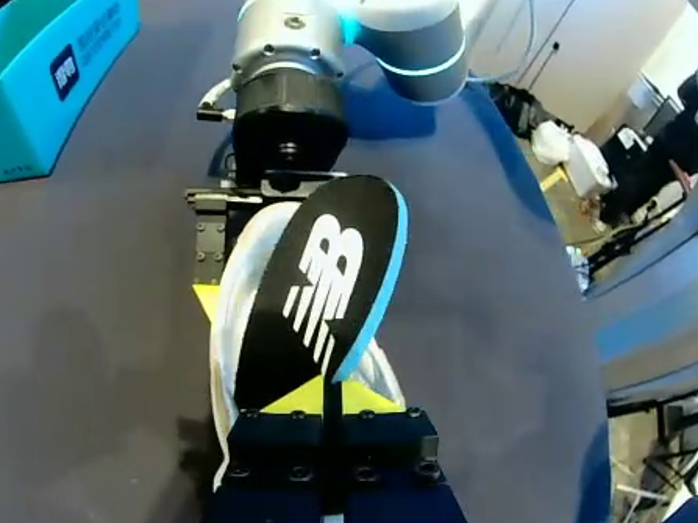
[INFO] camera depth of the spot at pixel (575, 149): 175 cm
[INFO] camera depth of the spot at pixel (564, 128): 199 cm
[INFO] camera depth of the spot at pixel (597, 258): 99 cm
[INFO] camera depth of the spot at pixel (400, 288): 29 cm
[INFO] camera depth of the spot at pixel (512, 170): 42 cm
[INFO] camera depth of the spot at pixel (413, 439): 8 cm
